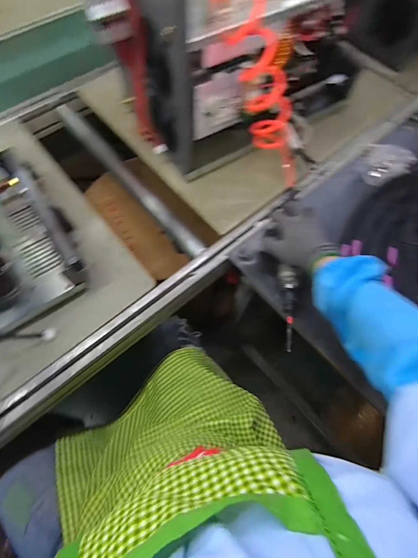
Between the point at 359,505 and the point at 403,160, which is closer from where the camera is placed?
the point at 359,505

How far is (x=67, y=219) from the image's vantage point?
1.919 ft

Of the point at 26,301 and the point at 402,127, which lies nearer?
the point at 26,301

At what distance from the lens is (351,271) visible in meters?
0.411

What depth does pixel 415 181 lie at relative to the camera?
2.052 feet

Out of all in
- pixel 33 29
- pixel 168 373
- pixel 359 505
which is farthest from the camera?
pixel 33 29

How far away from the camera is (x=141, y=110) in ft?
2.010

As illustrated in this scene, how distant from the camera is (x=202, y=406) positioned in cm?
58.1

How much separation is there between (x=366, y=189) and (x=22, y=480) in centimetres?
89.5

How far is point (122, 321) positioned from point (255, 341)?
0.765m

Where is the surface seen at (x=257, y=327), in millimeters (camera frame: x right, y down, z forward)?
(196, 198, 1191)

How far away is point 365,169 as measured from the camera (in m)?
0.674

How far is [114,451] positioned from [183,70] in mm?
683

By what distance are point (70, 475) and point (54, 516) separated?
5.9 cm

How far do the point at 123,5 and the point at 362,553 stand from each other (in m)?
0.667

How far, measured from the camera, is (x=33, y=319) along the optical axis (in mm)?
515

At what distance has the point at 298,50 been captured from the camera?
0.559 m

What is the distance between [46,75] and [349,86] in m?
0.939

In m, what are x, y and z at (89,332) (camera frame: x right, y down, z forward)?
(-0.219, 0.098, 0.525)

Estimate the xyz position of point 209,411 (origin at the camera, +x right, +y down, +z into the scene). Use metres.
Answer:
(0.000, 0.260, 0.570)

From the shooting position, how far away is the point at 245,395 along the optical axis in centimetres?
61.5

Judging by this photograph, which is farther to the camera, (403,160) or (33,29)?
(33,29)

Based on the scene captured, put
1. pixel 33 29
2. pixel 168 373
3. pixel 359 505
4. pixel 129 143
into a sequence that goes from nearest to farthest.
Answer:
pixel 359 505
pixel 168 373
pixel 129 143
pixel 33 29
